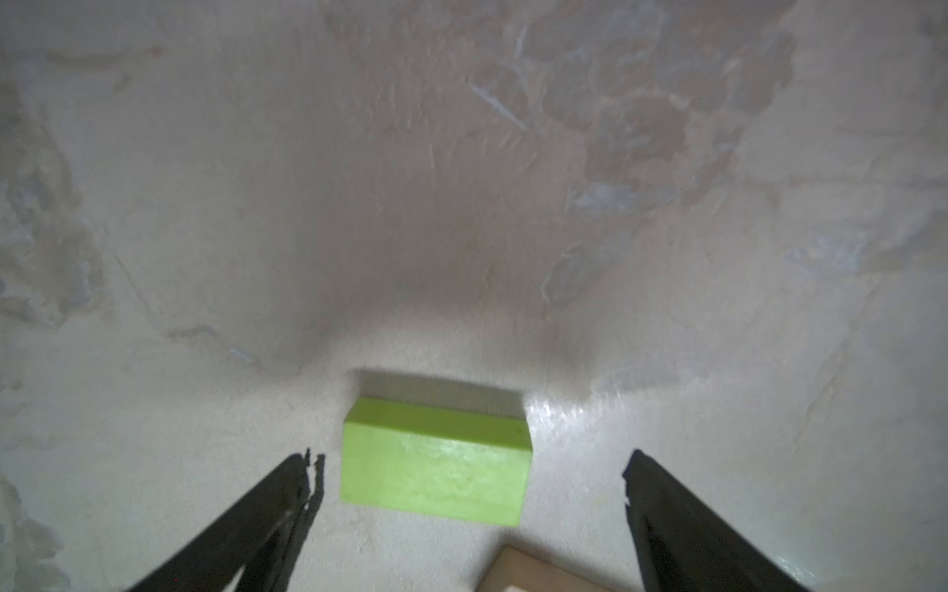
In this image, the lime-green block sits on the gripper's left.
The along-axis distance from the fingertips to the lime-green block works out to 10 mm.
